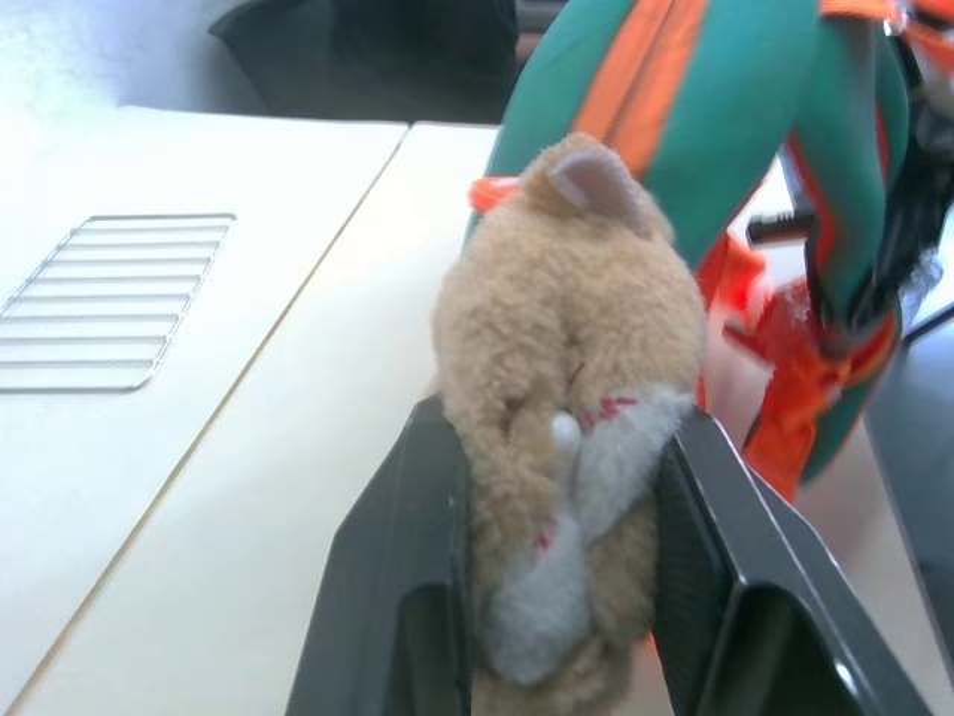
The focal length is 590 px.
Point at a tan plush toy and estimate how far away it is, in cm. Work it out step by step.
Position in the image: (576, 388)
Edge pixels: (450, 425), (680, 425)
Size in the image = 680 - 450 = 230 px
True size: about 2.8 cm
Distance = focal length * true size / size in the image = 590 * 2.8 / 230 = 7.2 cm
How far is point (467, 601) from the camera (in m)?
0.06
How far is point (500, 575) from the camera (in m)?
0.07
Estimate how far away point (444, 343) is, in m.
0.08
